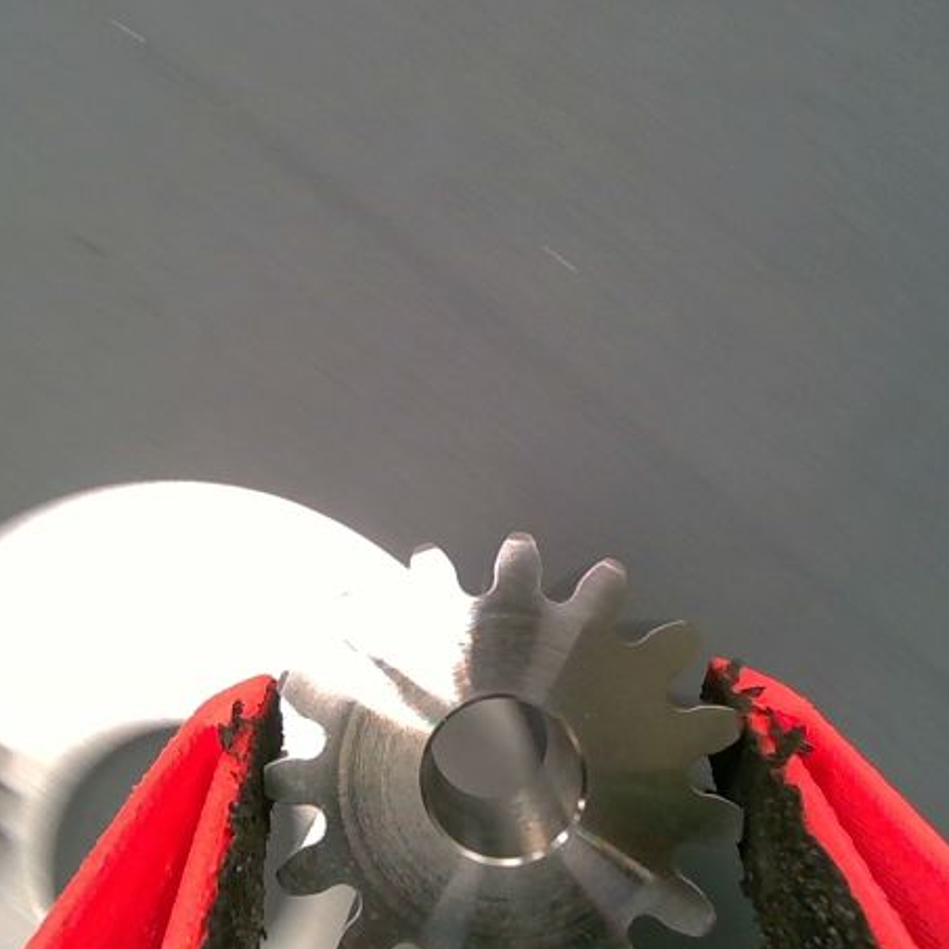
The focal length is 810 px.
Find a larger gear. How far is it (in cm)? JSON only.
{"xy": [524, 878], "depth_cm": 7.7}
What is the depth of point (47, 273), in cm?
17.0
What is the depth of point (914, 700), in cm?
15.5
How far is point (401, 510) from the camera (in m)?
0.163
